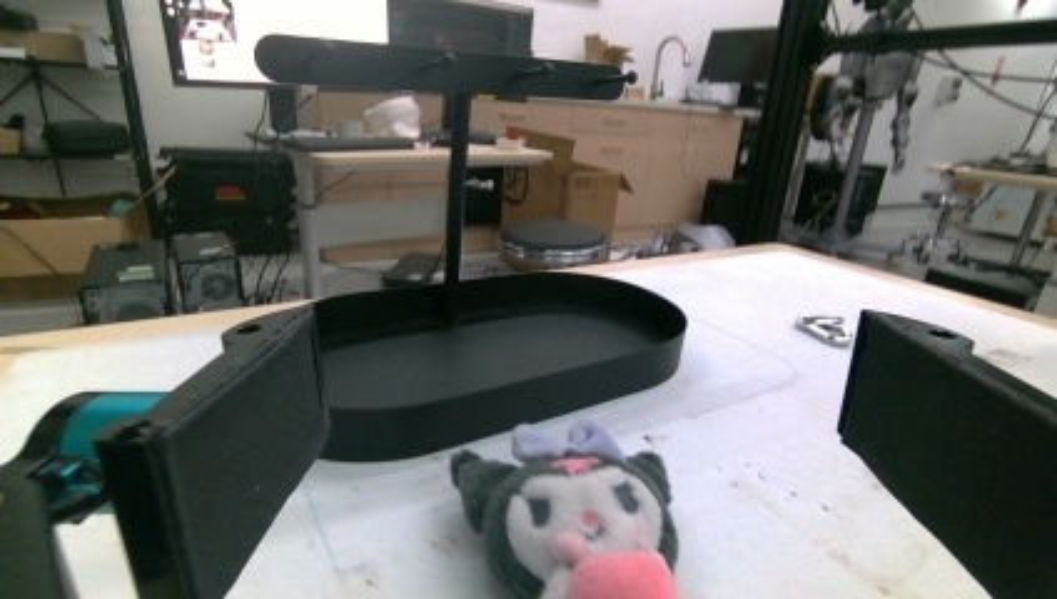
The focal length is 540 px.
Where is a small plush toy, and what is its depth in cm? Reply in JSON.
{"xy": [569, 517], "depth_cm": 16.9}
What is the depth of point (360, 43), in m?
0.303
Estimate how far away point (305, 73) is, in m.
0.293
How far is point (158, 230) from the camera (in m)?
2.434
